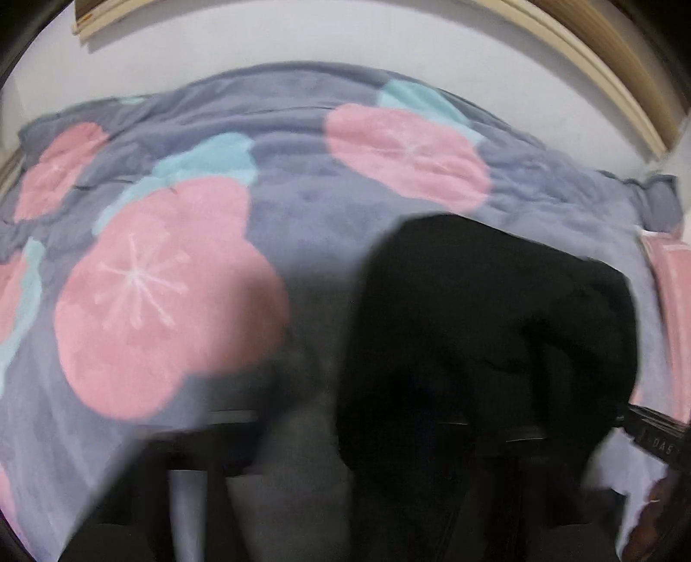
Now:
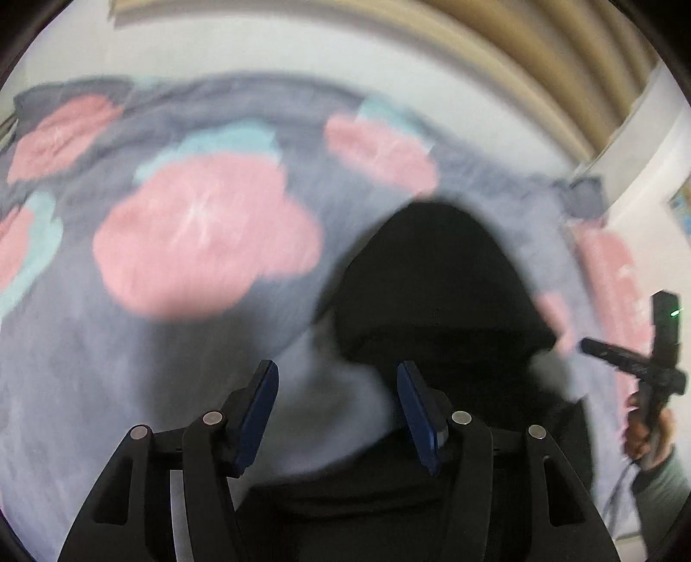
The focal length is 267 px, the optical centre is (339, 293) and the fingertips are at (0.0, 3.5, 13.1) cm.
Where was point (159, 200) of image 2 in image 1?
[105, 261]
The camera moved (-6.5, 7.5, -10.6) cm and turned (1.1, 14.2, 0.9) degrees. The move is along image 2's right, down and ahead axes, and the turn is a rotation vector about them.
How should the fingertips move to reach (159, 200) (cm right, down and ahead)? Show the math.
Same point in image 1: (105, 261)
Lens distortion: too large to triangulate
Estimated depth ≈ 22.5 cm
Right of the camera ≈ -19.3 cm
Down from the camera ≈ -10.0 cm
From the fingertips = (right, down, depth) − fingertips = (-19.3, -10.0, 22.5) − (0.0, 3.5, 13.1) = (-19.3, -13.5, 9.4) cm
Between the fingers? no
